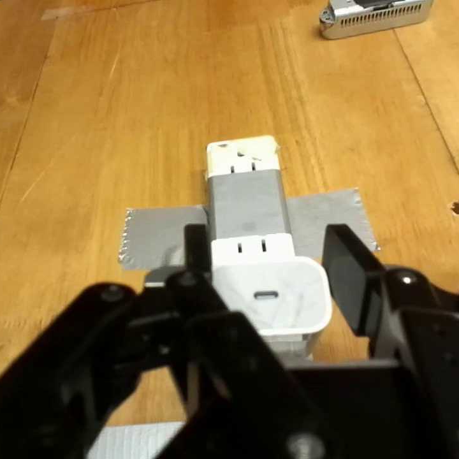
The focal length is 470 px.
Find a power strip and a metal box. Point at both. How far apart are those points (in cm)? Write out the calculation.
Power strip: at (252, 248), depth: about 25.2 cm
Metal box: at (377, 20), depth: about 38.5 cm
Gap across the image: about 21.8 cm
Depth gap = 38.5 - 25.2 = 13.3 cm
Straight-line distance = sqrt(gap across the image^2 + depth gap^2) = sqrt(21.8^2 + 13.3^2) = 25.5 cm
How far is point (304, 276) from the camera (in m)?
0.168
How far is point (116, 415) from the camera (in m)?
0.238
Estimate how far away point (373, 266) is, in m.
0.135
